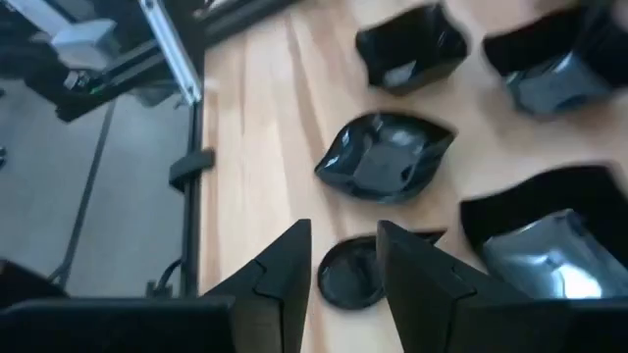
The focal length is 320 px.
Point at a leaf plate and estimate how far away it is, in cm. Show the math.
Position in the image: (386, 156)
Edge pixels: (338, 132), (430, 178)
Apparent span = sqrt((430 - 338)^2 + (178 - 132)^2) = 103 px
True span ≈ 8.7 cm
Distance = focal length * true span / apparent span = 320 * 8.7 / 103 = 27.0 cm
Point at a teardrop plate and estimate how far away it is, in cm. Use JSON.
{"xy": [354, 273], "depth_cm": 23.2}
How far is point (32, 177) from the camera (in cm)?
225.3
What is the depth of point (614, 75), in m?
0.215
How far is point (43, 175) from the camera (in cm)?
221.3
